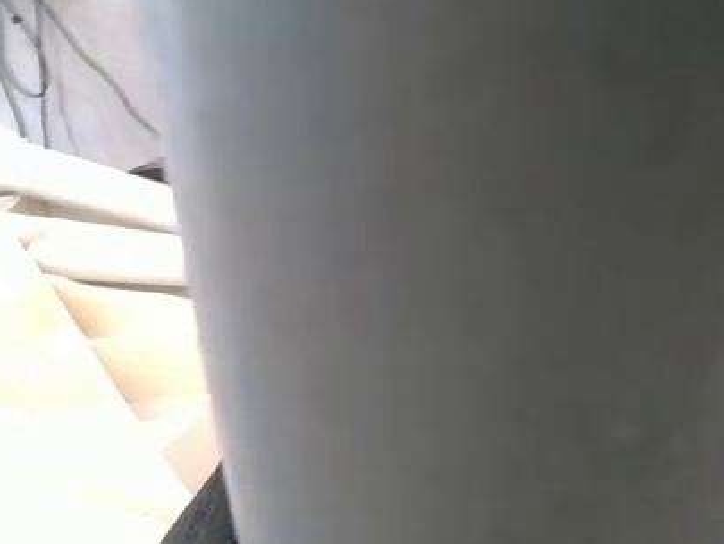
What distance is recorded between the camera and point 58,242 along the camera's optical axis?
0.39 meters

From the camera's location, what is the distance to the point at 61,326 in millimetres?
316

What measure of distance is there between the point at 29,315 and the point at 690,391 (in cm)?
32.0

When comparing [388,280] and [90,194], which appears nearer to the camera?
[388,280]

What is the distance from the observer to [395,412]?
0.186 ft

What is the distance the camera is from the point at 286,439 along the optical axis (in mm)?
62

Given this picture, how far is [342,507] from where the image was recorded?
0.06m

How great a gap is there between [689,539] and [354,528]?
0.03 metres

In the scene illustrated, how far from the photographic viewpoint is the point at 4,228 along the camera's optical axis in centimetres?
46.4

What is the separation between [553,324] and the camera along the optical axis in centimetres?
5.2

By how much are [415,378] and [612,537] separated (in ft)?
0.07

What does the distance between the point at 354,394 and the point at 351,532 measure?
0.01m

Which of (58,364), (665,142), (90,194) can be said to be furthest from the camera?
(90,194)

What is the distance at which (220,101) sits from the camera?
59 mm

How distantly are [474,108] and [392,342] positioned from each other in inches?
0.73

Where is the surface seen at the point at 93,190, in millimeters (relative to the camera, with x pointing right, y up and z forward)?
(-161, 48, 450)

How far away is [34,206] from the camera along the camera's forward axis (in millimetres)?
475

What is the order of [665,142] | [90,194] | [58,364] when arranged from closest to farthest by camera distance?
[665,142] → [58,364] → [90,194]

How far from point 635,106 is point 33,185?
50.1cm

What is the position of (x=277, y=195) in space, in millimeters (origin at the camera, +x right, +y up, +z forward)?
(-7, 6, 58)

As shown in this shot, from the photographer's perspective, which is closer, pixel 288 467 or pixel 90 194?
pixel 288 467

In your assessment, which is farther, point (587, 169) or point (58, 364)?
point (58, 364)

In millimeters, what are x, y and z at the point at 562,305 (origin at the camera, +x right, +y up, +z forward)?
(15, -2, 52)
